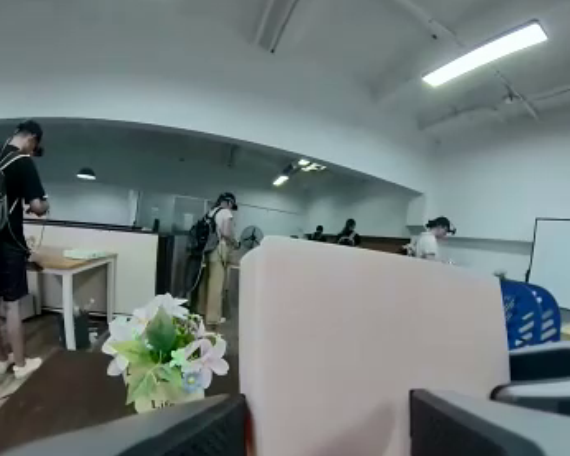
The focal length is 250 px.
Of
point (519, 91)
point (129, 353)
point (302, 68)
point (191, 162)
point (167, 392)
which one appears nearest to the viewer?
point (129, 353)

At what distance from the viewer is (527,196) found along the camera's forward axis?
1991 millimetres

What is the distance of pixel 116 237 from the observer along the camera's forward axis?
2.400 m

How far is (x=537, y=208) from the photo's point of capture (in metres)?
1.864

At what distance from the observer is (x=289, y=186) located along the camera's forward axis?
5.858 metres

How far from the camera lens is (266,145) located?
9.230 ft

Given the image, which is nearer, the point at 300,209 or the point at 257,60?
the point at 257,60

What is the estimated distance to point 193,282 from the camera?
8.826ft

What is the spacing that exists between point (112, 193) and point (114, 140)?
1091 millimetres

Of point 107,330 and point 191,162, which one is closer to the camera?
point 107,330

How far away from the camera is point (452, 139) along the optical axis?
313.3 cm

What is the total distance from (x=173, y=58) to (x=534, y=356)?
3.467 meters

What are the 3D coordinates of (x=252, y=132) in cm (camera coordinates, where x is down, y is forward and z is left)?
(-106.7, 277.6, 36.9)

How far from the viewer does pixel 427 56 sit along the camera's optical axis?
2.275 meters

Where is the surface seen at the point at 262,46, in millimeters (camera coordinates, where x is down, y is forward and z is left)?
(-2194, 2781, 322)

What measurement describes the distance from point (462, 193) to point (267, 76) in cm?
287.6

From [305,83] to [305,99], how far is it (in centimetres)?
22.7

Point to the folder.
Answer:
(366,386)
